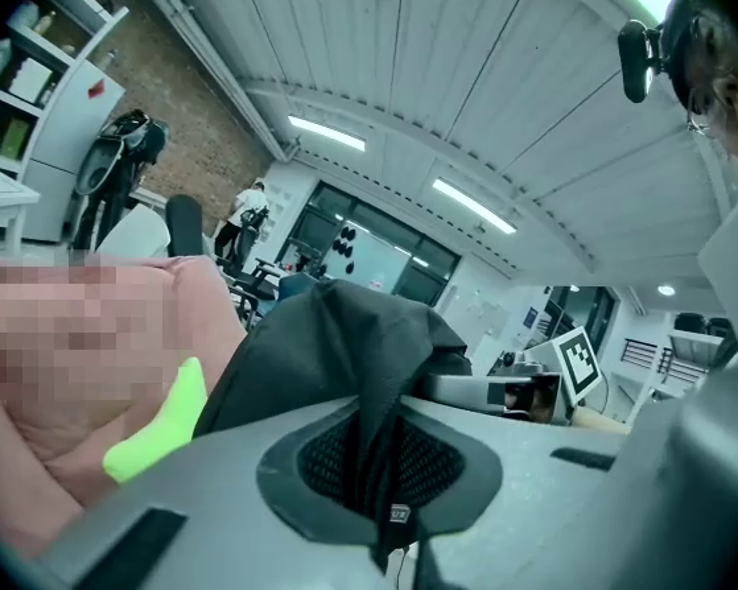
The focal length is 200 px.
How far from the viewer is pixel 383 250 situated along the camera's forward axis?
14.353 ft

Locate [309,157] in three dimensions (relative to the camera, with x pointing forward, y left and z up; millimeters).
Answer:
(3872, 1317, 3068)

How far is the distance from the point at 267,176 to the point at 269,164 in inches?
15.56

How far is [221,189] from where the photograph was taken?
3084 millimetres

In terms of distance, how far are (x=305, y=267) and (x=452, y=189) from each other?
3319 millimetres

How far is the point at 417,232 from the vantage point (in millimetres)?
4332

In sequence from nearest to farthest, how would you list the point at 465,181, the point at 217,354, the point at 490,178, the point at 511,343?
the point at 217,354
the point at 490,178
the point at 465,181
the point at 511,343

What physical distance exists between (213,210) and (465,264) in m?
5.232

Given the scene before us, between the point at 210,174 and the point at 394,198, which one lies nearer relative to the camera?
the point at 210,174

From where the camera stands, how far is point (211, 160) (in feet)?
8.301

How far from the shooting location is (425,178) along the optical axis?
296.3 cm

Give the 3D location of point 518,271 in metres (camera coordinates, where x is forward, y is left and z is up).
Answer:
(3.836, -3.304, 0.540)

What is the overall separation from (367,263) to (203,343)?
4116 millimetres

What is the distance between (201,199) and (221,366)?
13.207 feet

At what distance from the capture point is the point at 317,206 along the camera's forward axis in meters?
4.348

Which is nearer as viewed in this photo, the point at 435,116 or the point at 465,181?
the point at 435,116

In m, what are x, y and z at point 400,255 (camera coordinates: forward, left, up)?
(4.361, -0.701, 0.881)

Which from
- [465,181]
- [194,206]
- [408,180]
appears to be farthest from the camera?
[408,180]

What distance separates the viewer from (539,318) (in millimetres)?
3860

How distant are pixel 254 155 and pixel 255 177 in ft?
1.740

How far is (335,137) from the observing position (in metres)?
2.386

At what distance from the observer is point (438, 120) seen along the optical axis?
174.1 centimetres

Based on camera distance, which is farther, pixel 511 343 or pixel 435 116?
pixel 511 343
